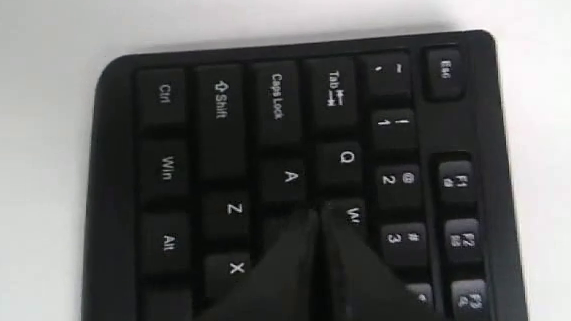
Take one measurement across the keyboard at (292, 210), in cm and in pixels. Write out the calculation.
True span ≈ 13.9 cm
Edge pixels: (86, 225), (511, 195)
Span in pixels = √((511 - 86)² + (225 - 195)²) = 426 px
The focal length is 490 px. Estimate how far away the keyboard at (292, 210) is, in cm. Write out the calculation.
Depth = focal length · true span / span in pixels = 490 · 13.9 / 426 = 16.0 cm
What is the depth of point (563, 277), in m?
0.181
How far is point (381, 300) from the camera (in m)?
0.075
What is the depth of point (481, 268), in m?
0.158
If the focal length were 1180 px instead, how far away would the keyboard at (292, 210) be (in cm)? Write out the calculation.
Depth = focal length · true span / span in pixels = 1180 · 13.9 / 426 = 38.5 cm
